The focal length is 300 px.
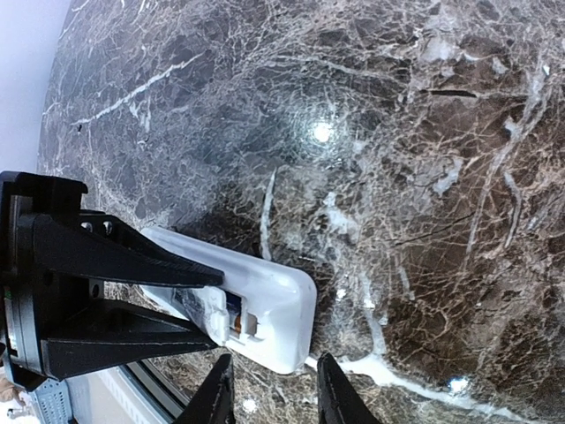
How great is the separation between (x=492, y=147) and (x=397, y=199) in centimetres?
4.1

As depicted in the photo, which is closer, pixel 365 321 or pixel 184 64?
pixel 365 321

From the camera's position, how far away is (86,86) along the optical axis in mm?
298

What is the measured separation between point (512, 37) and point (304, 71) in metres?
0.092

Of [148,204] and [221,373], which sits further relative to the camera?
[148,204]

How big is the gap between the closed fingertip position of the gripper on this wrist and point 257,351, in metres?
0.033

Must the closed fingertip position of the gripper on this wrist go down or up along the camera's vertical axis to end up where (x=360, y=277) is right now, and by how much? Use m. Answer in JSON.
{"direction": "up", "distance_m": 0.026}

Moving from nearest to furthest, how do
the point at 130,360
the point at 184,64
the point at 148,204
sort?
the point at 130,360
the point at 184,64
the point at 148,204

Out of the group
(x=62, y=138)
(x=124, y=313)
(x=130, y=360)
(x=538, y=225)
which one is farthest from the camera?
(x=62, y=138)

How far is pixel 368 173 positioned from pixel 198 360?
16.1cm

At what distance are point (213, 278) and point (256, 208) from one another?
42mm

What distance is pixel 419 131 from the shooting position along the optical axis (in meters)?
0.101

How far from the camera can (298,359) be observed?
123 millimetres

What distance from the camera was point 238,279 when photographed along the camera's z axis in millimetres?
129

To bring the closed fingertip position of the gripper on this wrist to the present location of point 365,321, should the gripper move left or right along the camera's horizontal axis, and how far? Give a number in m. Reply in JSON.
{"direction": "right", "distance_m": 0.038}

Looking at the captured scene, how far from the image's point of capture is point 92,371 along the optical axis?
0.325 feet

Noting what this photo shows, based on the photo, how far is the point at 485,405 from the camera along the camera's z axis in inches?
3.30

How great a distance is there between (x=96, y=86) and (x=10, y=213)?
253 mm

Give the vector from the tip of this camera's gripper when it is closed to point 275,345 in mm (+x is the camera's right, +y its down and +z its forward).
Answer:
(0, 4, 26)

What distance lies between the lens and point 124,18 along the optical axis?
0.244 m

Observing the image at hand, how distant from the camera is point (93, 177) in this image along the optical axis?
27.6 centimetres

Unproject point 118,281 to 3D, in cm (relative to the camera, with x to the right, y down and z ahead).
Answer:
(-6.0, 2.7, 10.5)

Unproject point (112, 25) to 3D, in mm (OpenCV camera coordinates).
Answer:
(-182, -210, 261)

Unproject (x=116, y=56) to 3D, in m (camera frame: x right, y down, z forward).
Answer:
(-0.158, -0.156, 0.247)

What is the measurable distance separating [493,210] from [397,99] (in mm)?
55

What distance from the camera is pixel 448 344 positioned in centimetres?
9.5

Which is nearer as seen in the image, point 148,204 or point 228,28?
point 228,28
